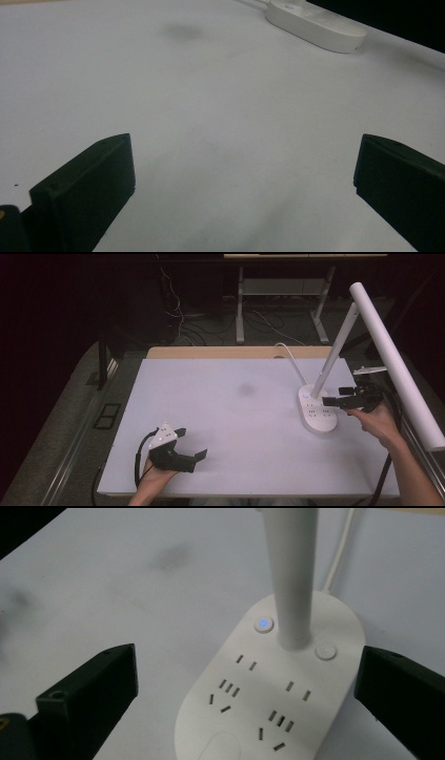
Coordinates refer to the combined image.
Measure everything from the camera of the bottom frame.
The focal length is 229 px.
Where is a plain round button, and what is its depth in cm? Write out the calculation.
Pixel: (326, 651)
Endpoints: (315, 651), (336, 651)
Span in the image = 336 − 315 = 21 px
Actual span ≈ 1.4 cm
Depth = focal length × actual span ÷ span in the image = 229 × 1.4 ÷ 21 = 15.3 cm
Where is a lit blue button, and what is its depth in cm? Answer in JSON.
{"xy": [264, 624], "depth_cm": 18.8}
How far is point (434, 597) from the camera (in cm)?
19.0
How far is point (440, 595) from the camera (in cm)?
19.0
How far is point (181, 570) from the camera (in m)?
0.304
